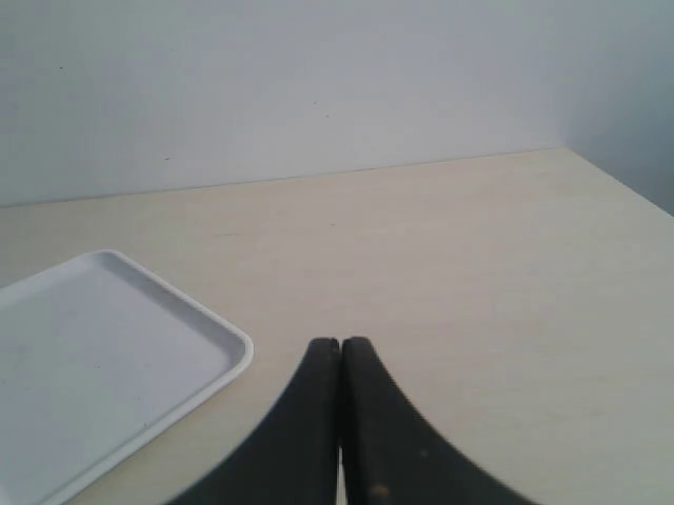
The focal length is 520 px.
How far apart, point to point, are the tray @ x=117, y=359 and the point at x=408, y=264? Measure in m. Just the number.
0.270
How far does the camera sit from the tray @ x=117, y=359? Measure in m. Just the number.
0.407
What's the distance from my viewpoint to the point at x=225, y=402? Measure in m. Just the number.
0.364
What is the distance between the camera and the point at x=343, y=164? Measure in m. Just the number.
0.714
